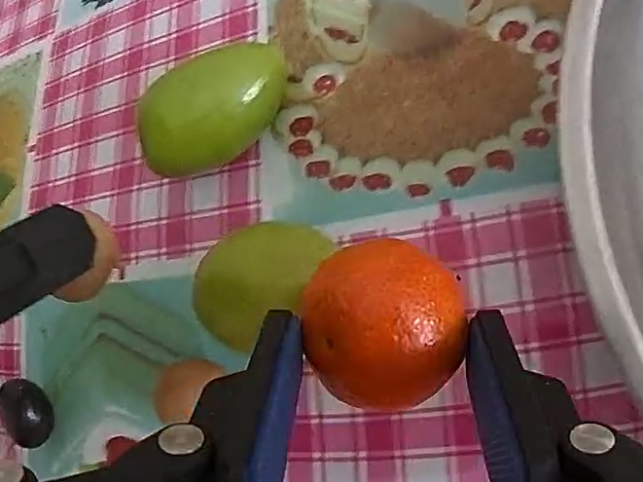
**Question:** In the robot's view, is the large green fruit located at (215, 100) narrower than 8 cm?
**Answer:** yes

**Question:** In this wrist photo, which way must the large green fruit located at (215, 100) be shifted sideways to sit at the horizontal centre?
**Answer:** right

